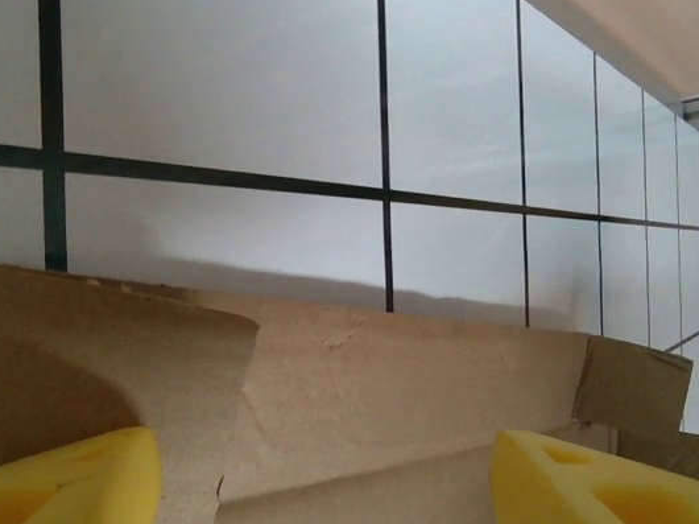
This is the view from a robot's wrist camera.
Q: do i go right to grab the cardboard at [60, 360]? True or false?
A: false
